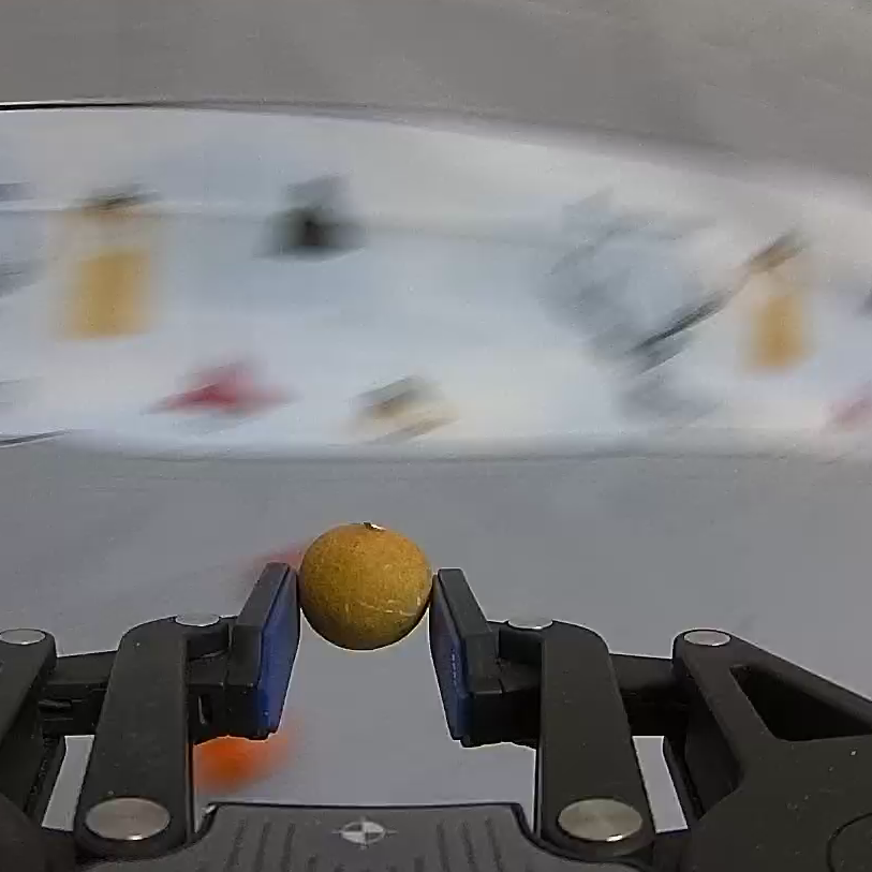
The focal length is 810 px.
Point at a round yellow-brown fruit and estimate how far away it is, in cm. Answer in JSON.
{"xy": [366, 587], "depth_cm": 13.2}
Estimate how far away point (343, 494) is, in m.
0.513
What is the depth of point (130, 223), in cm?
63.8
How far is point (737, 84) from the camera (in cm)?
67.5
